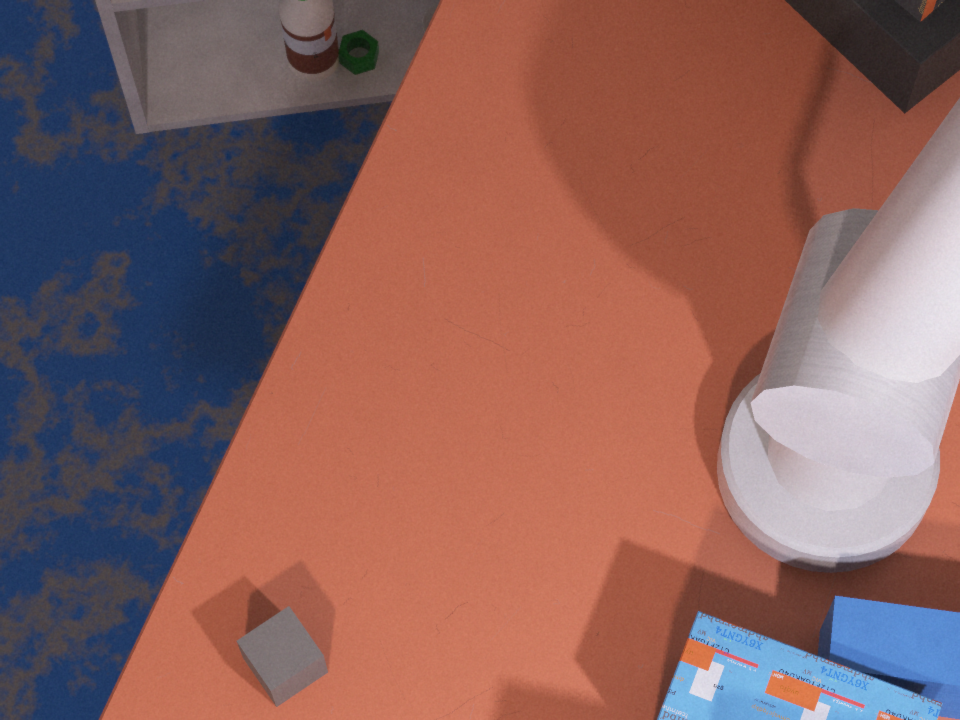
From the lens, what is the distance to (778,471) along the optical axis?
1244mm

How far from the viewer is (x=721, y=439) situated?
1.27 meters

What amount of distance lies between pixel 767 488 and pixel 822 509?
0.03m

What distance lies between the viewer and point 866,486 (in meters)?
1.22

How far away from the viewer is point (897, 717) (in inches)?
45.57

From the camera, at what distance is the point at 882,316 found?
1.02 metres

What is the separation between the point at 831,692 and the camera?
3.815 feet

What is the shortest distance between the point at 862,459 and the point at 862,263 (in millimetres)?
141

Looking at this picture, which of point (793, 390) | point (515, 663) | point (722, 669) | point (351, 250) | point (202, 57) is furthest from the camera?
point (202, 57)

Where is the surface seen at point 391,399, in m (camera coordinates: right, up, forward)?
(-0.051, -0.023, 1.312)

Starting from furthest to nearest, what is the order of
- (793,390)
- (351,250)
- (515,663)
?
(351,250) → (515,663) → (793,390)

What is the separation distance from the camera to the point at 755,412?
1.12m

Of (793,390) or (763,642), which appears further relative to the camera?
(763,642)

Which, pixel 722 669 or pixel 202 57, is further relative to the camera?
pixel 202 57

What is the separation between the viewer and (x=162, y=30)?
2.42 m

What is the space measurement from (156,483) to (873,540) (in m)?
1.13

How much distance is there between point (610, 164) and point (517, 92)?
0.246 ft

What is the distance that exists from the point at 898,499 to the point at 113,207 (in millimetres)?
1287

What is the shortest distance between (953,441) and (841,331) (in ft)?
0.86

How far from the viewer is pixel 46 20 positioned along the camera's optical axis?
2.45 metres

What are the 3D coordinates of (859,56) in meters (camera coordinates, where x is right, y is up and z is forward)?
(0.231, 0.185, 1.383)

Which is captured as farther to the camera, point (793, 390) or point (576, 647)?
point (576, 647)

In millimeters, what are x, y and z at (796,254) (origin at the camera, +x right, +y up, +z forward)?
(187, 62, 1347)
